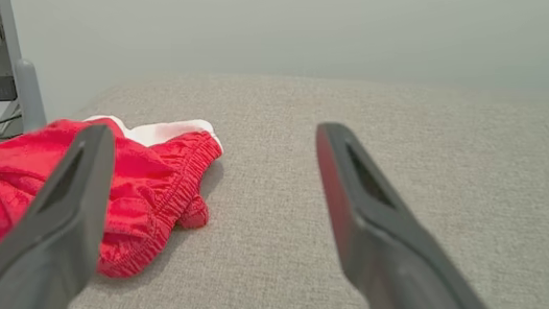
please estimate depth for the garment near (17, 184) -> 0.295 meters
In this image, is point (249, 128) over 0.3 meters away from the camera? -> Yes
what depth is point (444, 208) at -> 0.351 meters
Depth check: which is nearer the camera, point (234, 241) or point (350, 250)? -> Point (350, 250)
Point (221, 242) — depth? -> 0.322 meters
